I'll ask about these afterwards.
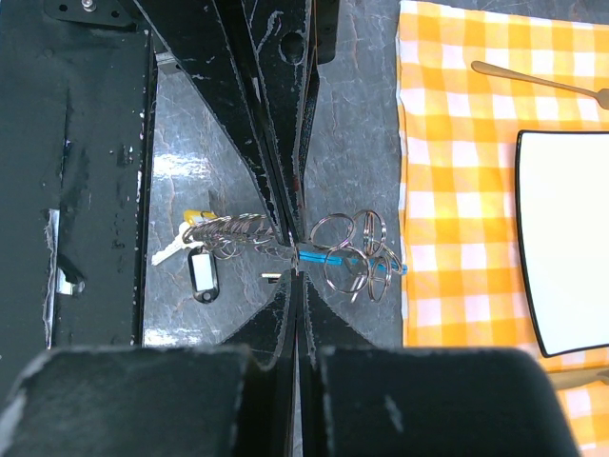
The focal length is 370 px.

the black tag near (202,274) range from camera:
0.312 metres
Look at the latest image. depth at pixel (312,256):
0.319 metres
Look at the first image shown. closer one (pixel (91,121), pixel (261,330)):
pixel (261,330)
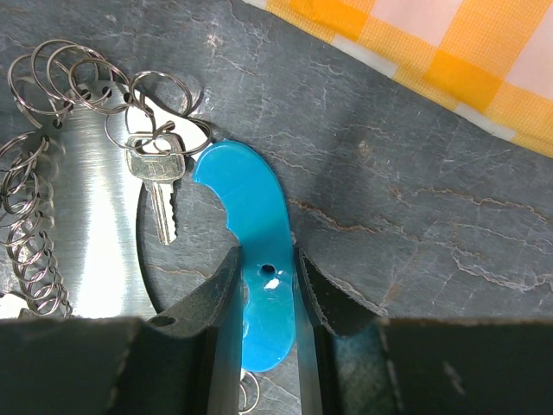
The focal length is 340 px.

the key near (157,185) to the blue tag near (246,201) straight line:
0.040 metres
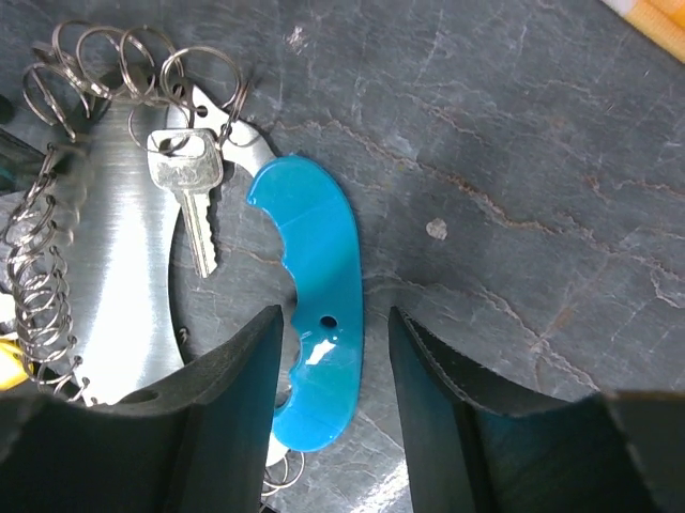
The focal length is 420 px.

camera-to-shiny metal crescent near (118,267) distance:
0.161 metres
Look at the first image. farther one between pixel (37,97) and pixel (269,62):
pixel (37,97)
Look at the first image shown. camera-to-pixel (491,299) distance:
0.354 metres
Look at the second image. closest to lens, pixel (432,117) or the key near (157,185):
pixel (432,117)
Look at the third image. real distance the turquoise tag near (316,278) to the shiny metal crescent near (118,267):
0.079 metres
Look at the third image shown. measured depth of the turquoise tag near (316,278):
0.145 metres
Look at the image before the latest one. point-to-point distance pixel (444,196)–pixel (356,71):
0.061 metres
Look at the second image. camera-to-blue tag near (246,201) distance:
0.143 metres
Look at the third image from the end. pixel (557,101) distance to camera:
0.389 metres
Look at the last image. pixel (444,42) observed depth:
0.121 metres
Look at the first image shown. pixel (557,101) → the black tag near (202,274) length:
0.401 metres
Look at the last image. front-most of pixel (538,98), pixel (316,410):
pixel (538,98)
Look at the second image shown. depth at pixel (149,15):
0.126 metres
